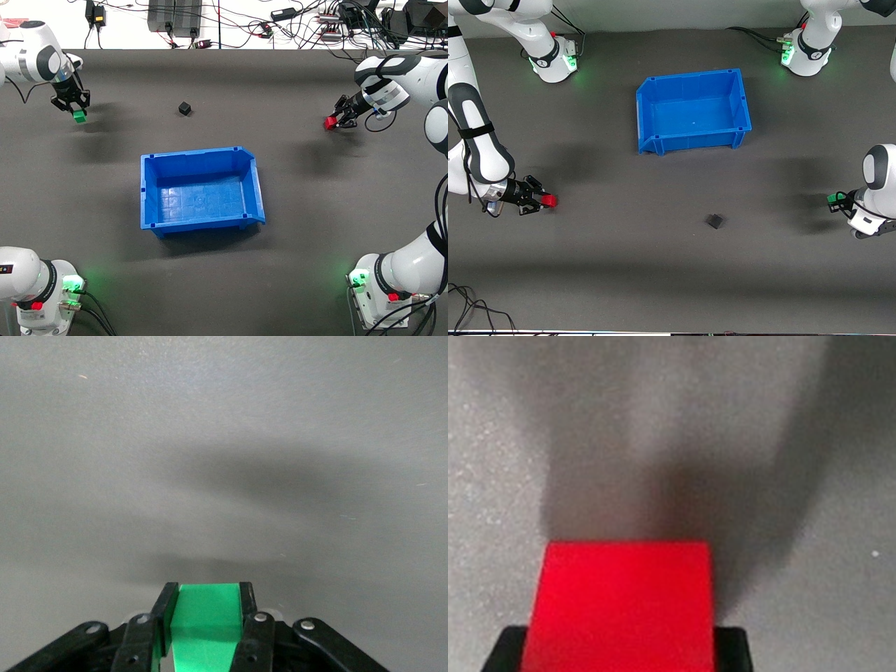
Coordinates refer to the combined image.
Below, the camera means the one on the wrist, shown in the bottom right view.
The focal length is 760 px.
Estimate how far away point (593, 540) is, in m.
0.17
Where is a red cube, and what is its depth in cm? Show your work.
Position in the image: (623, 657)
Edge pixels: (521, 663), (715, 663)
Size in pixels = 715 − 521 = 194 px
True size ≈ 3.6 cm
Depth = focal length × true size / size in pixels = 760 × 3.6 / 194 = 14.1 cm
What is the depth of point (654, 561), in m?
0.16
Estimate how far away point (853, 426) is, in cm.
14.8
